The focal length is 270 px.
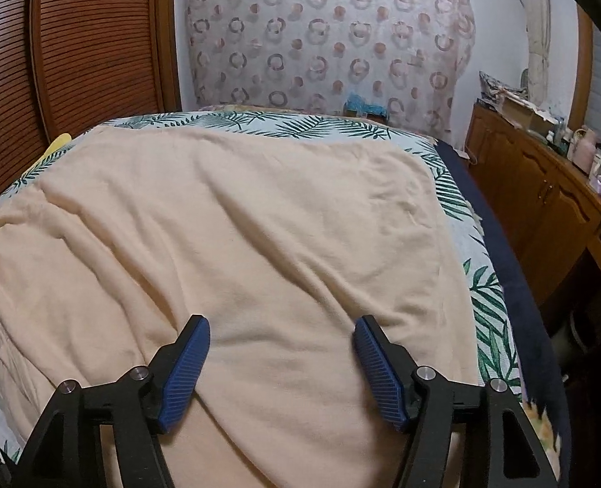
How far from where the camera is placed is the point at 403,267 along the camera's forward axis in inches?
6.57

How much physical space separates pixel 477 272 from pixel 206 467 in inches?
8.70

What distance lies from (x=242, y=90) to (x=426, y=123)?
4.902 feet

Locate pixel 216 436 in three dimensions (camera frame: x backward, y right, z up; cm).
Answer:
(-9.0, -3.5, -8.2)

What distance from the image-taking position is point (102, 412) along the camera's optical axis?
0.185 feet

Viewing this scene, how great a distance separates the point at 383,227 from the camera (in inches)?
7.56

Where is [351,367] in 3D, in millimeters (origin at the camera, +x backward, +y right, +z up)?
(-125, 27, -62)

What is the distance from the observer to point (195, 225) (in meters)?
0.195

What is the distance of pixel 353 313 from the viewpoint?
0.489 ft

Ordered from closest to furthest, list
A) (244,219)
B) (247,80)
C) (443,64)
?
1. (244,219)
2. (443,64)
3. (247,80)

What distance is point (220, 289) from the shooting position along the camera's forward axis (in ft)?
0.510

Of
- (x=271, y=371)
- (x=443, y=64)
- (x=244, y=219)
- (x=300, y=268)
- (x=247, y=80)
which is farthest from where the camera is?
(x=247, y=80)

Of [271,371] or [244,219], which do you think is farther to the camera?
[244,219]

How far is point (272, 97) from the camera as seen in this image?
1939 millimetres

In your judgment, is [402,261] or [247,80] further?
[247,80]

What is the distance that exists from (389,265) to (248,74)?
221.2 centimetres

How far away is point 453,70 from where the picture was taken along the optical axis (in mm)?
1495

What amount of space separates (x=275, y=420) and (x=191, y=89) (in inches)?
100.61

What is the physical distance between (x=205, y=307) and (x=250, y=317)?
2.7cm

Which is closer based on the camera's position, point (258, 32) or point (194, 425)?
point (194, 425)

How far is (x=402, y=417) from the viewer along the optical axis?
6.8 cm

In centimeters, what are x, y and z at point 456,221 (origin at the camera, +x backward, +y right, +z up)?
(-23.1, 15.2, 2.3)

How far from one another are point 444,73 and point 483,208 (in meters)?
1.444
